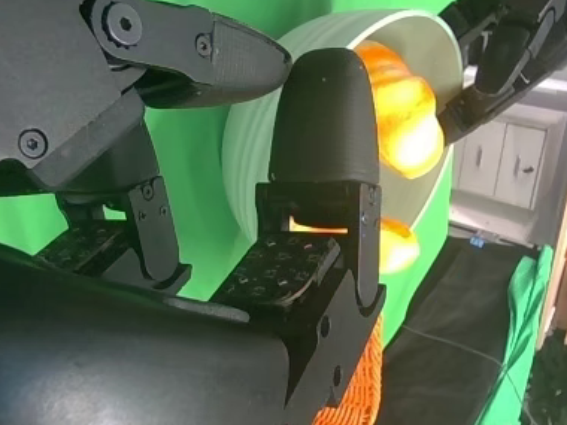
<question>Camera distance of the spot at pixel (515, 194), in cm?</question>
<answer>about 254.6 cm</answer>
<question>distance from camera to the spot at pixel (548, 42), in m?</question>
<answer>about 0.390 m</answer>
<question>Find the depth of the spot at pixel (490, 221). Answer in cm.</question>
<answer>about 264.9 cm</answer>
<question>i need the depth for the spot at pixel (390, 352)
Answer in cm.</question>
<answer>about 122.3 cm</answer>
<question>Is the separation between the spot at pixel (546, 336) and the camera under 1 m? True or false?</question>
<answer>false</answer>
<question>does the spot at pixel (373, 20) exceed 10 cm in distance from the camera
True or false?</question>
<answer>true</answer>
